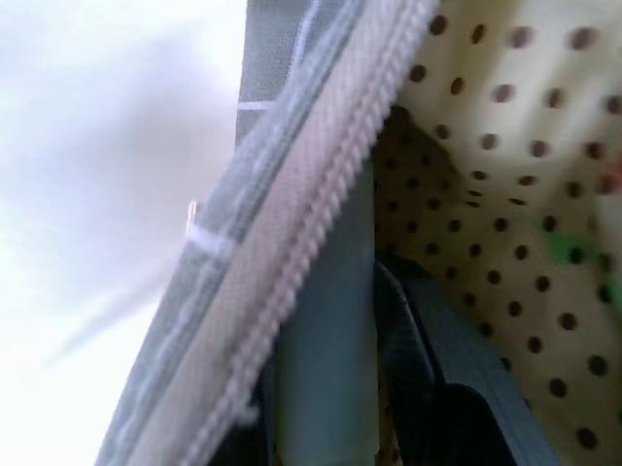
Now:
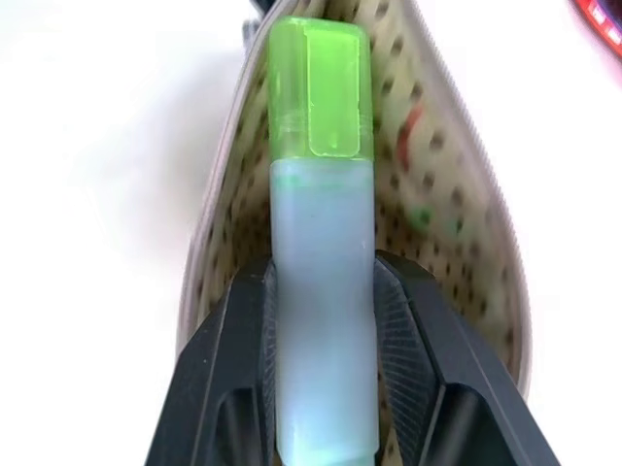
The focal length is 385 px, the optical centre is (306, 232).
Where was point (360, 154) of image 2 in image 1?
moved
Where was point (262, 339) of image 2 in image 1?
on the gripper
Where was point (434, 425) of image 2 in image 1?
on the gripper
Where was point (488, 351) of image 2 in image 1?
on the gripper
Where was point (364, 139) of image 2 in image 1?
moved
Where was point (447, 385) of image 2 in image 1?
on the gripper
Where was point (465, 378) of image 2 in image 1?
on the gripper
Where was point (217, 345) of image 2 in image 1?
on the gripper
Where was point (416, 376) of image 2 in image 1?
on the gripper
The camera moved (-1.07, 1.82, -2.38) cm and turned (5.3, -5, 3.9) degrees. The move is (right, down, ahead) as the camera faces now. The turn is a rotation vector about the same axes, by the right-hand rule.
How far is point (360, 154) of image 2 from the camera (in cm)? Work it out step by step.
Same point in image 1: it moved, so can't triangulate
Estimated depth: about 9.2 cm
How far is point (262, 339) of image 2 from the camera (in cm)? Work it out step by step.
Same point in image 1: it moves with the camera, so can't triangulate
Estimated depth: about 6.3 cm
